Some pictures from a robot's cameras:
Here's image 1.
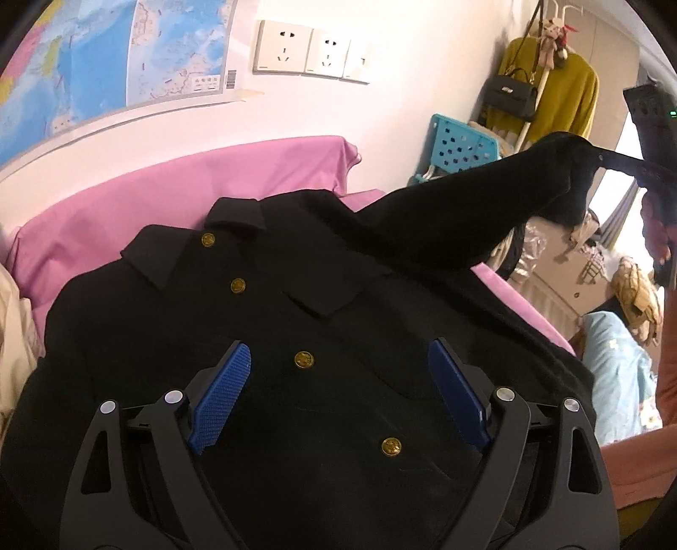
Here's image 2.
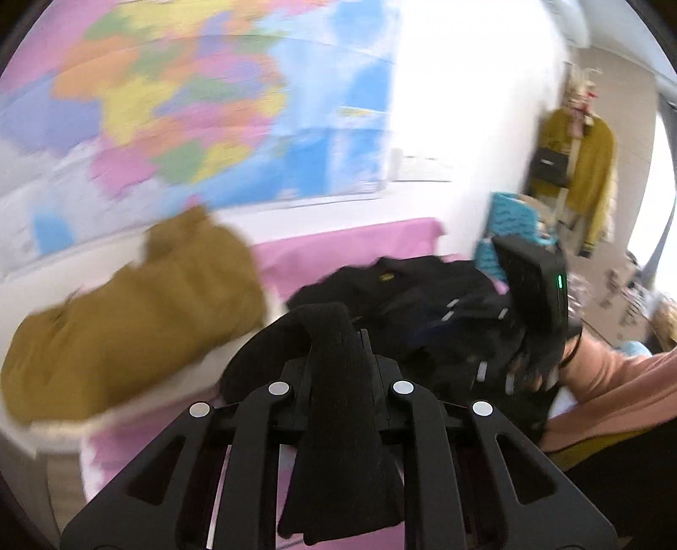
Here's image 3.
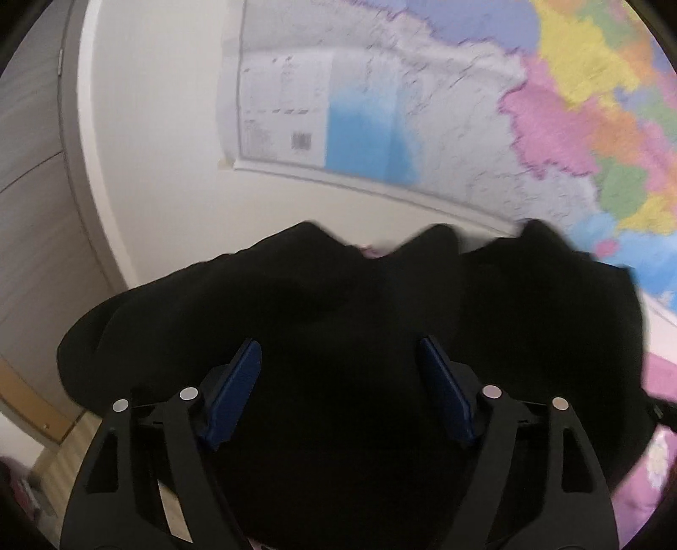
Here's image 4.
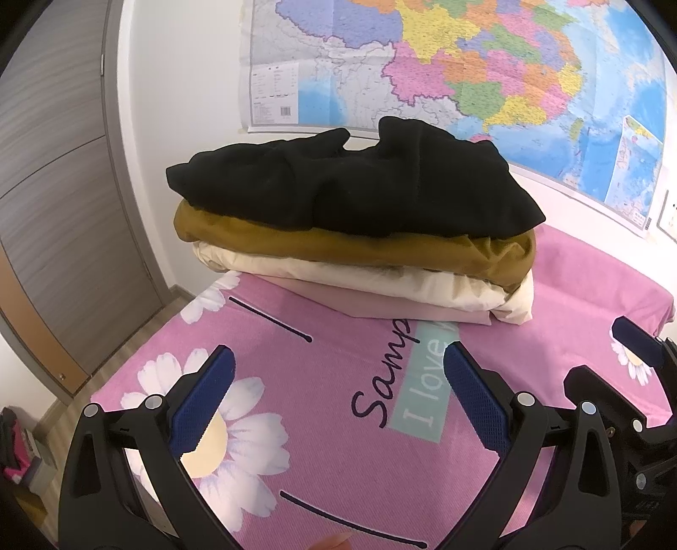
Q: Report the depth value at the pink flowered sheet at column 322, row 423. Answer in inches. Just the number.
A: 7.8
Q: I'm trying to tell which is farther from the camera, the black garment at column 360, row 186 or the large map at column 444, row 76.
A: large map
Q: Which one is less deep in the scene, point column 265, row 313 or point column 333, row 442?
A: point column 333, row 442
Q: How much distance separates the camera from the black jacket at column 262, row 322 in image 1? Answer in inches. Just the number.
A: 7.6
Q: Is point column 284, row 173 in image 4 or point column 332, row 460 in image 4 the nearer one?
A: point column 332, row 460 in image 4
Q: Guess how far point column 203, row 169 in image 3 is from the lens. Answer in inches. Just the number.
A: 14.7
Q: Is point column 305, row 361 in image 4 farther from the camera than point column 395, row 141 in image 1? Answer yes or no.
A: No
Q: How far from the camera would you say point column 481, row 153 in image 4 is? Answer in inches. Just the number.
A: 8.6
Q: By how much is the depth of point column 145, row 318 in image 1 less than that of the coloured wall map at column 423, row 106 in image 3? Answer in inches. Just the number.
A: 1.4
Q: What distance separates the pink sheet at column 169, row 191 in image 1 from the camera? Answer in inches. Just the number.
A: 10.6
